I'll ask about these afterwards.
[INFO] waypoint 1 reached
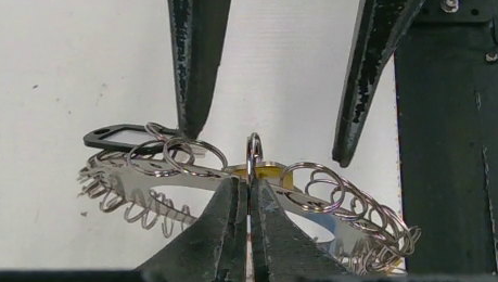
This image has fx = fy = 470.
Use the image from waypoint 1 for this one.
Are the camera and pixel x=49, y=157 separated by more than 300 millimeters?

yes

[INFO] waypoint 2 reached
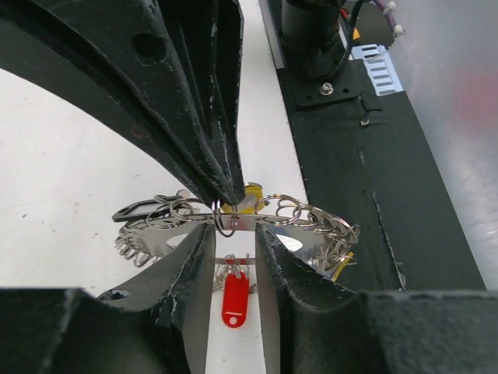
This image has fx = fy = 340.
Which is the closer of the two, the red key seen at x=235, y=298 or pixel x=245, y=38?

red key seen at x=235, y=298

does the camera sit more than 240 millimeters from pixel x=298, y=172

yes

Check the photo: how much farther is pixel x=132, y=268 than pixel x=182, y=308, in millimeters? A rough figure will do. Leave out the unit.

247

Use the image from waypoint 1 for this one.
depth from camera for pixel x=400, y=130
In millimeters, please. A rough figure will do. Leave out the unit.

354

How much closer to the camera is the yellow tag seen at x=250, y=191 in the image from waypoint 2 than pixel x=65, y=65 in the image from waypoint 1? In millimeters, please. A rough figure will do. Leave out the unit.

234

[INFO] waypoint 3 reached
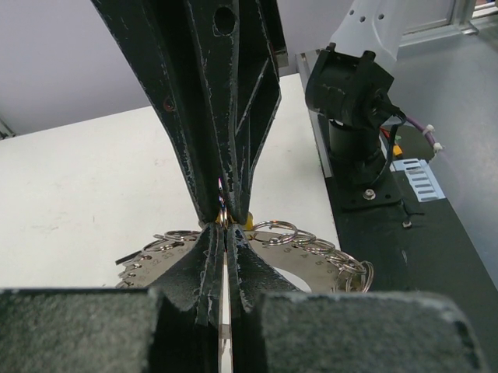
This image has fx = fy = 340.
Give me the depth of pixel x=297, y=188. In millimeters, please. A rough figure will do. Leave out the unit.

454

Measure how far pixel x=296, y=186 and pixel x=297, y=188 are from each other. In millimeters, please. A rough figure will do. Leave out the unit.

5

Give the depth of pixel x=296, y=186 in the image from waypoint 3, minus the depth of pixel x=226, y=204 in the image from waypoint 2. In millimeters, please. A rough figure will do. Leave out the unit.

310

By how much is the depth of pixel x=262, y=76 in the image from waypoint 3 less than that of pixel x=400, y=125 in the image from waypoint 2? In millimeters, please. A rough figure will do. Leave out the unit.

187

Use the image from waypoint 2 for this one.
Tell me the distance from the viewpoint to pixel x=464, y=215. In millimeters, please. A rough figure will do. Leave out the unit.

310

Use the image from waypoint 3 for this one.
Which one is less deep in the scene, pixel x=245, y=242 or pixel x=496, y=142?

pixel x=245, y=242

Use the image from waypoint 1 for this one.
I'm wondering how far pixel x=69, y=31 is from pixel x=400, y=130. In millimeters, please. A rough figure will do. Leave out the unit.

285

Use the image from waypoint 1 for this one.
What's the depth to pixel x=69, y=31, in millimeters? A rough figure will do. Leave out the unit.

401

